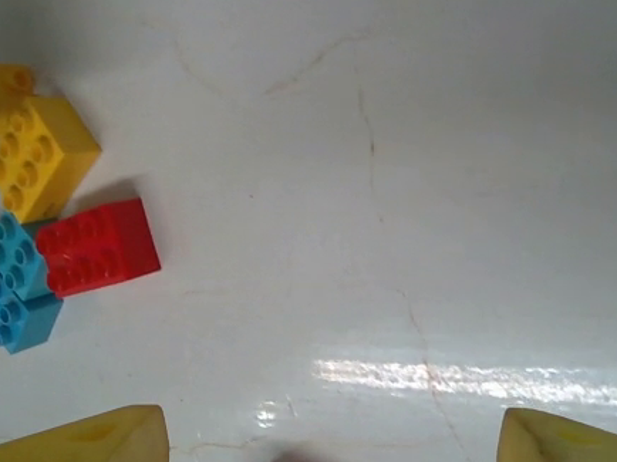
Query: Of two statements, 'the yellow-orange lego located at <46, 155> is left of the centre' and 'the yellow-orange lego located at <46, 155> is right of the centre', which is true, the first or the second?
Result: The first.
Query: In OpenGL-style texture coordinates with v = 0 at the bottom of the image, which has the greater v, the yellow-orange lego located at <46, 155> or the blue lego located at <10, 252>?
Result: The yellow-orange lego.
